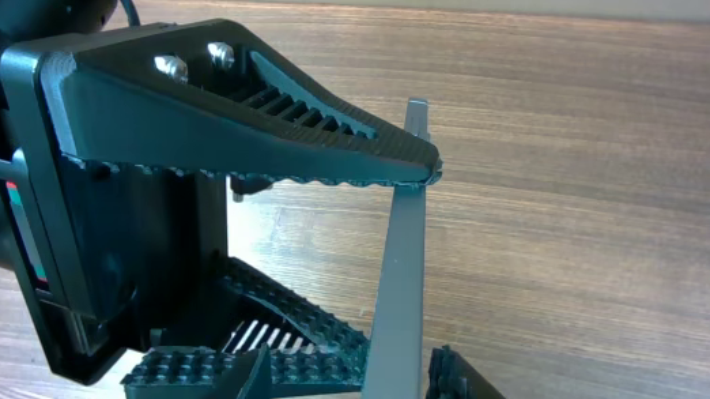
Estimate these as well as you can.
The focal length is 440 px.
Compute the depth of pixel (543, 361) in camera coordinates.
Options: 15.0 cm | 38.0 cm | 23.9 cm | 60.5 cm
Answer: 38.0 cm
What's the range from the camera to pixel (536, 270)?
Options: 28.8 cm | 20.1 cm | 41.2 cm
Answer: 41.2 cm
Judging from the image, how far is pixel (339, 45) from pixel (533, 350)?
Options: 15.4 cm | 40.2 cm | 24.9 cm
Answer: 40.2 cm
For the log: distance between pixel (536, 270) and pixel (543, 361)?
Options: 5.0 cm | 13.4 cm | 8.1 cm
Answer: 8.1 cm
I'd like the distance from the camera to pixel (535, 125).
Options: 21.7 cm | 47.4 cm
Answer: 47.4 cm
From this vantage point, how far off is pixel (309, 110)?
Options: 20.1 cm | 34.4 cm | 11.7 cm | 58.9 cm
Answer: 11.7 cm
